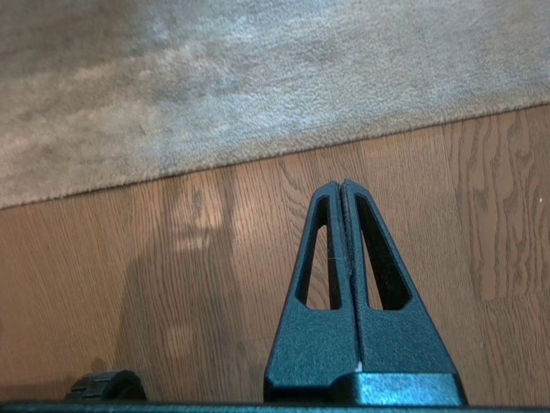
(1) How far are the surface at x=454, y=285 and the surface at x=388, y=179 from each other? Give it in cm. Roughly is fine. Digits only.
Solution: 18
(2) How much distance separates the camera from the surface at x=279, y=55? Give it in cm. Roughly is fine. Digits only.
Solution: 57
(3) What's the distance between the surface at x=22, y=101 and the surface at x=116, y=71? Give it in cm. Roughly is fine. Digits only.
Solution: 16
